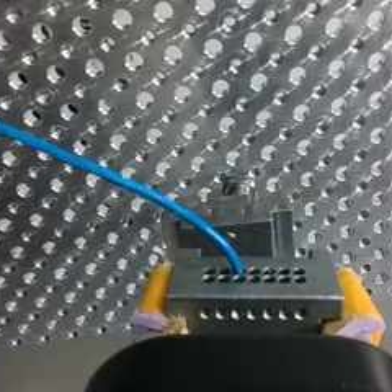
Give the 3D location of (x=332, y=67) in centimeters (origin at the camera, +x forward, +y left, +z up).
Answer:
(24.6, -6.9, 6.5)

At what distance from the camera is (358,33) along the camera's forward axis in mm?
237

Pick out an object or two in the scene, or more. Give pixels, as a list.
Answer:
- small grey plug (255, 289)
- blue cable (66, 157)

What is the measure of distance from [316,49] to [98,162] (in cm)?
13.1

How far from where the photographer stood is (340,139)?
0.266 meters

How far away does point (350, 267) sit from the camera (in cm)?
30.5

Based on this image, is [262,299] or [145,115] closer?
[262,299]

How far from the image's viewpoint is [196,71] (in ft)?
0.837

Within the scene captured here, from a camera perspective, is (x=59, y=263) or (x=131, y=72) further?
(x=59, y=263)

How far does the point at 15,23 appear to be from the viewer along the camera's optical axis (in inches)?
9.80

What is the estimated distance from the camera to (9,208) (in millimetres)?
300

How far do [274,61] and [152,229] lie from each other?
122mm

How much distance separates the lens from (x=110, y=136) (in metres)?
0.273

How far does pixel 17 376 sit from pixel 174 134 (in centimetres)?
22.3

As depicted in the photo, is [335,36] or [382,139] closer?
[335,36]

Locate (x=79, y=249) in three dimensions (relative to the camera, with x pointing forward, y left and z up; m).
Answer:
(0.311, 0.071, -0.033)

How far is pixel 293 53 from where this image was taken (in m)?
0.244

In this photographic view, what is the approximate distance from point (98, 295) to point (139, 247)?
4.7cm
